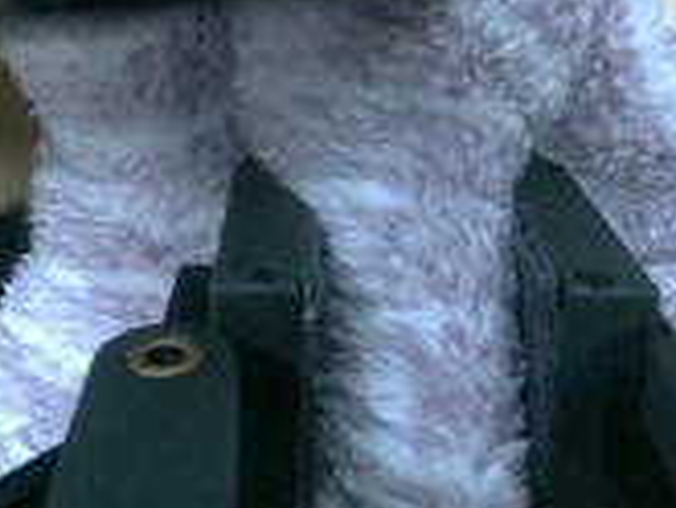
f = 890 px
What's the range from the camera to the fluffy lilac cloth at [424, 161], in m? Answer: I'd estimate 0.090 m.
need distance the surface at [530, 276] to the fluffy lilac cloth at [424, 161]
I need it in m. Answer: My estimate is 0.015 m.
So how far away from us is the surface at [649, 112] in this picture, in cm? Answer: Depth: 10.6 cm.
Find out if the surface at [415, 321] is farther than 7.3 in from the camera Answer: no
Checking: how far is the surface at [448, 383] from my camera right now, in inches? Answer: Estimated at 3.3 in.
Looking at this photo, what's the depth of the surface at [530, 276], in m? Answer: I'd estimate 0.086 m.
